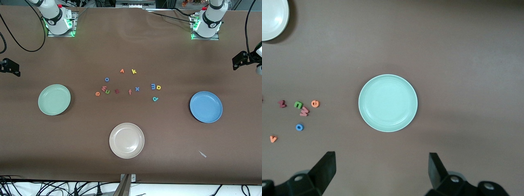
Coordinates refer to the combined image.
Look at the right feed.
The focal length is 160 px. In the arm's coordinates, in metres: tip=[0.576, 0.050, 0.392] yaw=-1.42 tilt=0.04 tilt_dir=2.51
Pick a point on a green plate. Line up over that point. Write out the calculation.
Green plate: at (387, 102)
Where the gripper would land: (393, 99)
Offset right in the image ≈ -0.018 m
Offset up in the image ≈ -0.012 m
Image right, in the arm's axes = (cos(yaw), sin(yaw)) = (cos(-1.42), sin(-1.42)) = (0.150, -0.989)
Image up, in the arm's axes = (-sin(yaw), cos(yaw)) = (0.989, 0.150)
Move = offset right * image right + offset up * image up = -0.018 * (0.150, -0.989) + (-0.012) * (0.989, 0.150) = (-0.015, 0.016) m
Target = tip + move = (0.576, 0.050) + (-0.015, 0.016) = (0.561, 0.066) m
Length of the move = sqrt((-0.015)^2 + 0.016^2) = 0.022 m
Lined up before moving (within 0.02 m)? 0.022 >= 0.02, so no
